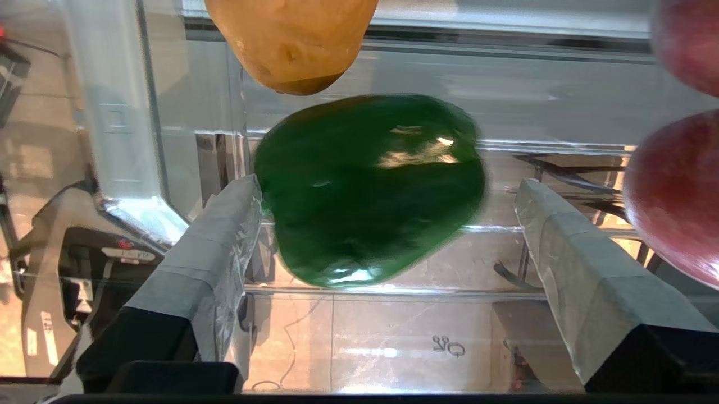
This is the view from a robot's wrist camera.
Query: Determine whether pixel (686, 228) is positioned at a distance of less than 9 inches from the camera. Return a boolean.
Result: True
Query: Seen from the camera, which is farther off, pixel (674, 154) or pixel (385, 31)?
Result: That would be pixel (385, 31).
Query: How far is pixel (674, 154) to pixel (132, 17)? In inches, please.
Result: Around 9 inches.
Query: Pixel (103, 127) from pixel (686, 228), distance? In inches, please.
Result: That's roughly 10 inches.
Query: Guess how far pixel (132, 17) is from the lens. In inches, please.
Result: It's 5 inches away.
